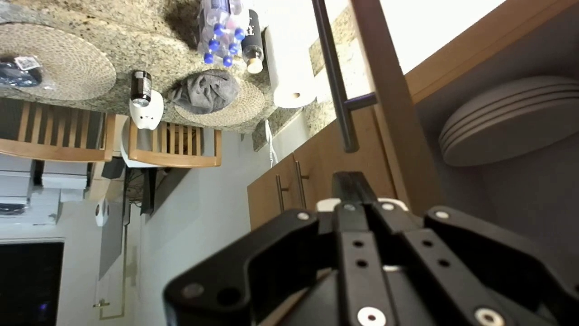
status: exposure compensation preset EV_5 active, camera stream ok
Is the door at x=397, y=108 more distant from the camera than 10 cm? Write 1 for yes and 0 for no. 1
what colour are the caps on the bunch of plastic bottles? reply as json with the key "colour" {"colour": "blue"}
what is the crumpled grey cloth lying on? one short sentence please it's lying on a round woven placemat on the counter.
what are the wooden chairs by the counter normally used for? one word sitting
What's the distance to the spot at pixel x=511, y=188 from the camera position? Approx. 69.4 cm
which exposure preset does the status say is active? EV_5 is active
